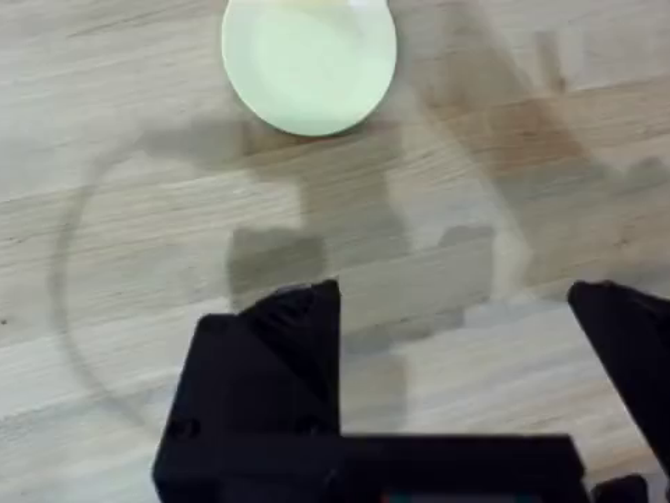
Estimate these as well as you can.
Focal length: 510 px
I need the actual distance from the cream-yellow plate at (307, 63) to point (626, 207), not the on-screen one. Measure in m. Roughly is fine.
0.26 m.

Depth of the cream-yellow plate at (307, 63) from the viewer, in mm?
338 mm.

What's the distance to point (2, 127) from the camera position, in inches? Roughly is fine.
13 in.

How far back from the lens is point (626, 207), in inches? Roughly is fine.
15 in.

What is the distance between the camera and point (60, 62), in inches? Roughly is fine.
13 in.

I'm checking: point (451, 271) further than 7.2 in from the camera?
Yes.

